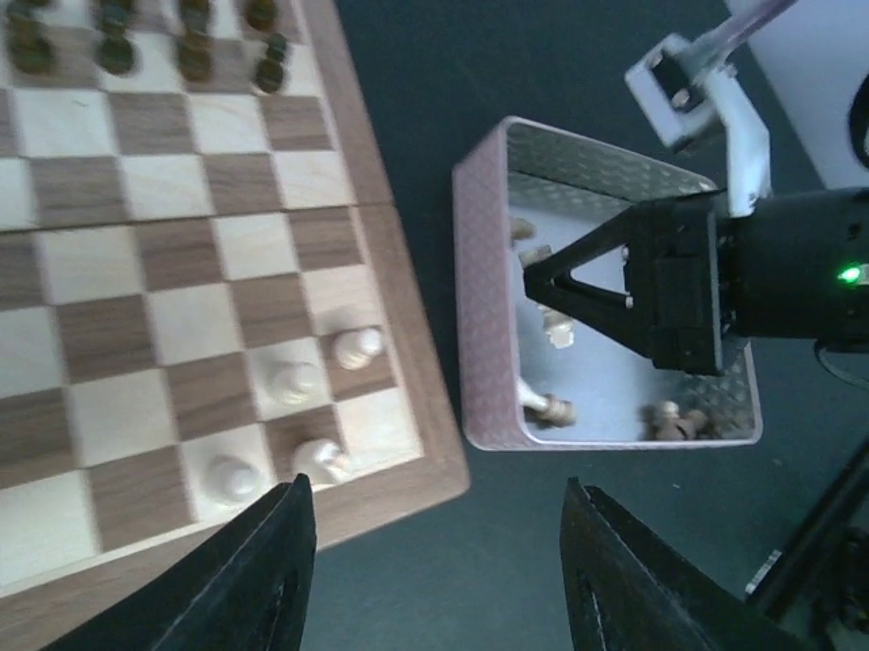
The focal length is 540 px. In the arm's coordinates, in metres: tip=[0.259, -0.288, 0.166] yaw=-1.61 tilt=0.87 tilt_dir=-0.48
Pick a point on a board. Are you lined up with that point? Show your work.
Board: pixel (197, 231)
Going straight down, the gripper lands at: (287, 507)
Offset right in the image ≈ -0.048 m
Offset up in the image ≈ 0.107 m
Image right, in the arm's axes = (cos(yaw), sin(yaw)) = (cos(-1.61), sin(-1.61)) = (-0.039, -0.999)
Image up, in the arm's axes = (-sin(yaw), cos(yaw)) = (0.999, -0.039)
Move = offset right × image right + offset up × image up = -0.048 × (-0.039, -0.999) + 0.107 × (0.999, -0.039) = (0.109, 0.044) m
New position = tip + move = (0.259, -0.288) + (0.109, 0.044) = (0.368, -0.244) m
Distance to move = √(0.109² + 0.044²) = 0.118 m
Lined up (within 0.02 m)? 0.118 ≥ 0.02, so no
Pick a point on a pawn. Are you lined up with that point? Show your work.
Pawn: pixel (269, 68)
Going straight down, the gripper lands at: (287, 507)
Offset right in the image ≈ -0.030 m
Offset up in the image ≈ 0.187 m
Image right, in the arm's axes = (cos(yaw), sin(yaw)) = (cos(-1.61), sin(-1.61)) = (-0.039, -0.999)
Image up, in the arm's axes = (-sin(yaw), cos(yaw)) = (0.999, -0.039)
Move = offset right × image right + offset up × image up = -0.030 × (-0.039, -0.999) + 0.187 × (0.999, -0.039) = (0.188, 0.023) m
New position = tip + move = (0.259, -0.288) + (0.188, 0.023) = (0.447, -0.265) m
Distance to move = √(0.188² + 0.023²) = 0.189 m
Lined up (within 0.02 m)? 0.189 ≥ 0.02, so no
